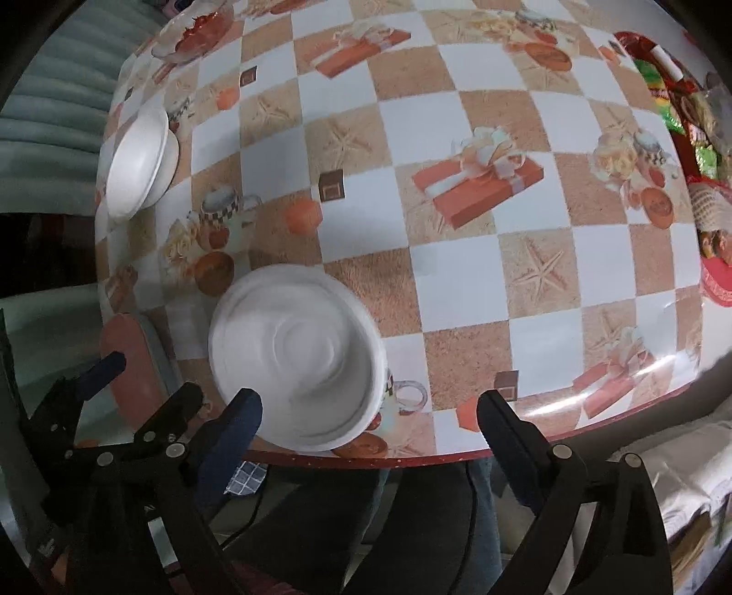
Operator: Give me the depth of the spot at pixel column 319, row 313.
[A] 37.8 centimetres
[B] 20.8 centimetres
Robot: B
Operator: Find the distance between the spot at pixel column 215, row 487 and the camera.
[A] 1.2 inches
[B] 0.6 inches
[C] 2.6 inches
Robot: C
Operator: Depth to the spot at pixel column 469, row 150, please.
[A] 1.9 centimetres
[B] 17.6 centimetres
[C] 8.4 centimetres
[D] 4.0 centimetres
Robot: B
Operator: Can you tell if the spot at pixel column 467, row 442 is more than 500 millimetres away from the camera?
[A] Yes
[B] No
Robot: B
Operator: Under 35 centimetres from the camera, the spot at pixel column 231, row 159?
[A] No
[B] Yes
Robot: B
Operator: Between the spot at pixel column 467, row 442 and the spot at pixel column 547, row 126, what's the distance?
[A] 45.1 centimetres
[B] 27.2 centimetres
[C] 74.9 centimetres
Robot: B
